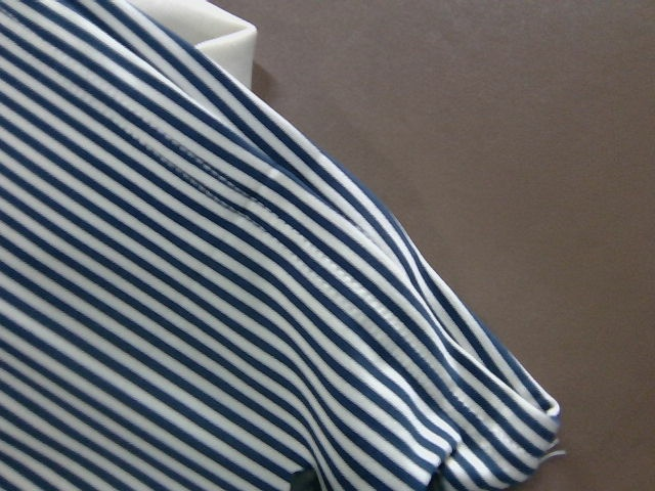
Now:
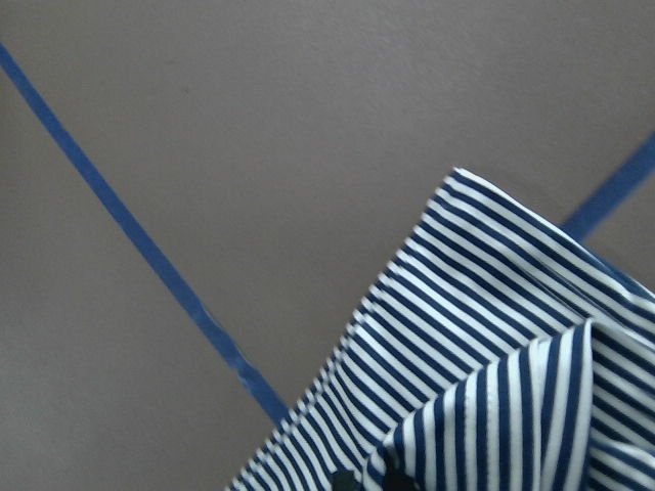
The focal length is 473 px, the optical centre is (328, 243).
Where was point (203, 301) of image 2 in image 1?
out of view
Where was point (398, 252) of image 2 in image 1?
out of view
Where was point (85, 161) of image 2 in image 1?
out of view
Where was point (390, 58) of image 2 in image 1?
out of view
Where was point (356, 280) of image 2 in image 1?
out of view
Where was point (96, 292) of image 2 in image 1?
out of view
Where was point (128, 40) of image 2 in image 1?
out of view
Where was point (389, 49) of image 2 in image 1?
out of view
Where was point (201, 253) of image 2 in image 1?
out of view
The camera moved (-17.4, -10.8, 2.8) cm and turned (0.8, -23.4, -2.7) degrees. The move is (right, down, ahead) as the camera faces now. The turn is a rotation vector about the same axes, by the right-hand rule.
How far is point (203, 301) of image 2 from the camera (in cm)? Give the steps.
In image 1: out of view, so can't triangulate
Depth by eye ~ 23.7 cm
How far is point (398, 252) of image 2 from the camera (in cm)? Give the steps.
In image 1: out of view, so can't triangulate
Depth by eye ~ 20.4 cm
